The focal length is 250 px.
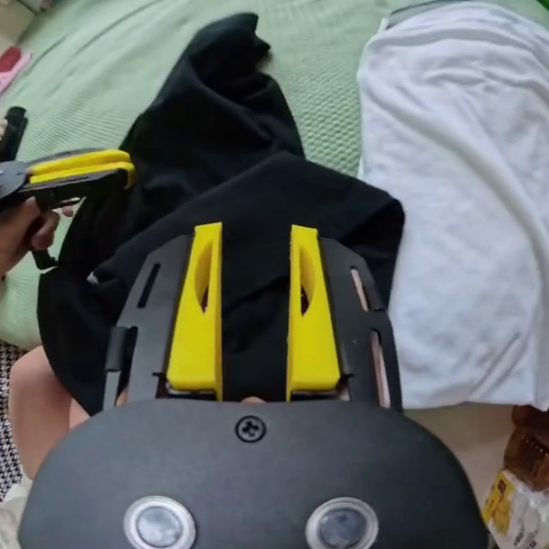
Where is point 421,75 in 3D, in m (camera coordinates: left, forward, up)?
(-0.122, 0.140, 0.151)

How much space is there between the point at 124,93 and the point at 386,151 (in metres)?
0.37

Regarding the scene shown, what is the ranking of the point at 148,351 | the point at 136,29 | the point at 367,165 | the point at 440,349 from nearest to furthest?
the point at 148,351, the point at 440,349, the point at 367,165, the point at 136,29

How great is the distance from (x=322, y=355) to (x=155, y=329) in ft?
0.16

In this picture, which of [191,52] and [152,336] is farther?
[191,52]

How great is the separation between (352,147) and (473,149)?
10.4 centimetres

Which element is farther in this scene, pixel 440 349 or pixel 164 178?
pixel 164 178

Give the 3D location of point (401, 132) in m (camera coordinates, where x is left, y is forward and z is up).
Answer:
(-0.100, 0.161, 0.105)

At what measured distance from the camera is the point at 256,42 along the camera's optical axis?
19.3 cm

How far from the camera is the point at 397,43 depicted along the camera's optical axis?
14.6 cm

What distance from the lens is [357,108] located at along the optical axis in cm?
19.6

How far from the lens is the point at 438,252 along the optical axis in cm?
15.0

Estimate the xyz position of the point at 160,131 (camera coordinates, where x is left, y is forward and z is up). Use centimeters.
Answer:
(11.0, 20.0, 13.4)

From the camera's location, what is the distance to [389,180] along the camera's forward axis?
16.9 cm

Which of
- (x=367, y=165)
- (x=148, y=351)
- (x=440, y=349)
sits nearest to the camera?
(x=148, y=351)

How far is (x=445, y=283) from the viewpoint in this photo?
147 mm

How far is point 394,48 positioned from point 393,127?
0.08m

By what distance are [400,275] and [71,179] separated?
0.874 ft

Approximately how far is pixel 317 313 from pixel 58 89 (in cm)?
66.0

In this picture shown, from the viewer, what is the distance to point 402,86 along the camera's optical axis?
0.496 ft

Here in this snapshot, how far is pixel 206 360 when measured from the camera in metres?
0.07

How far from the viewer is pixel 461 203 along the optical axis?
0.14m
